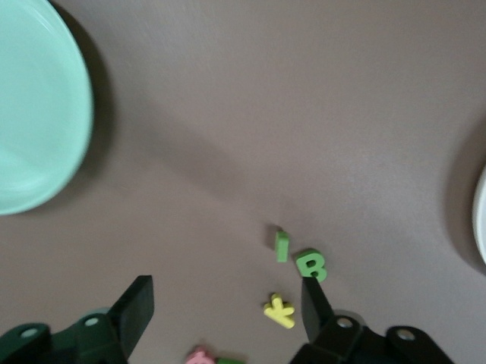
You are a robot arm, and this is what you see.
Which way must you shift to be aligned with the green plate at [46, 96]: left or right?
Left.
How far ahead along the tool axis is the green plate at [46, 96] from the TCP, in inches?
~3.7 in.
